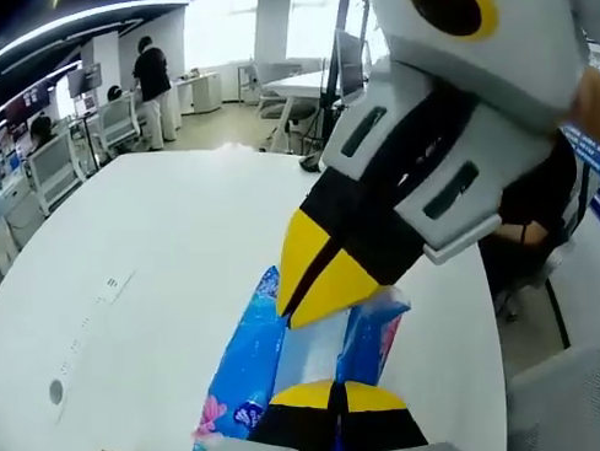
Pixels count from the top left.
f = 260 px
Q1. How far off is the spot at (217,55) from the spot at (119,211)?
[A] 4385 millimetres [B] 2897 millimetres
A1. [A] 4385 millimetres

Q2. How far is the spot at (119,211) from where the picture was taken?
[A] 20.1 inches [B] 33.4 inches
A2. [A] 20.1 inches

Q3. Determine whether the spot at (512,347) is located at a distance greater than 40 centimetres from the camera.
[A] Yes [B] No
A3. [A] Yes

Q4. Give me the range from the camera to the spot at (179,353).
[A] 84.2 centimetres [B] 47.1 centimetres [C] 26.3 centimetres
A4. [C] 26.3 centimetres

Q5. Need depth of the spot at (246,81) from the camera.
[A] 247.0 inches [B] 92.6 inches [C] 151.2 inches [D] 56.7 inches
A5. [C] 151.2 inches

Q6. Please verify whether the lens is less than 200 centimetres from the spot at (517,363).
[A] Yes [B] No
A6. [A] Yes

